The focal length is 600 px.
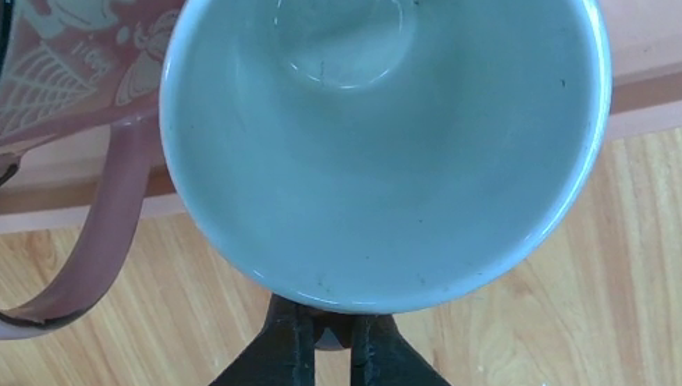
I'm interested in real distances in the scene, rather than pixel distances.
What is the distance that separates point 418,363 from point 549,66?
0.05 m

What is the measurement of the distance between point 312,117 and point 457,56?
0.03m

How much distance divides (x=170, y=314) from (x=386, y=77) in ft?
0.58

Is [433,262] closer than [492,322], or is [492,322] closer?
[433,262]

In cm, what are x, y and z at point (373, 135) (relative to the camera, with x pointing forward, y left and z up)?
(12.7, -0.7, 1.2)

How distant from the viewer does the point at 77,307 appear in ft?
0.47

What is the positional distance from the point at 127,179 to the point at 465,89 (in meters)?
0.10

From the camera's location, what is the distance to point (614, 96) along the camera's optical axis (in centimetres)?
17.5

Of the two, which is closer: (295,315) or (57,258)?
(295,315)

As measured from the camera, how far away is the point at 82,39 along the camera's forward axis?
10.5 centimetres

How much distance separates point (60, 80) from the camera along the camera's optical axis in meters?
0.11

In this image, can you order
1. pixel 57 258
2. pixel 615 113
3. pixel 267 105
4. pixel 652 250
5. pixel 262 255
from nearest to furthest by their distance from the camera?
pixel 262 255 < pixel 267 105 < pixel 615 113 < pixel 652 250 < pixel 57 258

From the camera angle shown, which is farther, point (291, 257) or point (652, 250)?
point (652, 250)

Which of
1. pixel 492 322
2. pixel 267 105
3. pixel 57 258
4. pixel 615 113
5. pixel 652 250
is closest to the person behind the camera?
pixel 267 105

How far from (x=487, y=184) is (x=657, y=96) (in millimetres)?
89

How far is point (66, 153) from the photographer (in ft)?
0.77

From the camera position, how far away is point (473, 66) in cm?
11.6

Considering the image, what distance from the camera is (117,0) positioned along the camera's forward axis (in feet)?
0.37

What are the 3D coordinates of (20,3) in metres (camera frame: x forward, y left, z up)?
(0.089, 0.047, 0.028)

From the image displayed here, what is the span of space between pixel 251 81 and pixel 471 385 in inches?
6.84

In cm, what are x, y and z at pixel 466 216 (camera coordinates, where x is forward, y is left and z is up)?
(10.5, -2.2, -0.4)

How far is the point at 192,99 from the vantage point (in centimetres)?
9.1

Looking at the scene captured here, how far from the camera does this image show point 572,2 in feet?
0.28
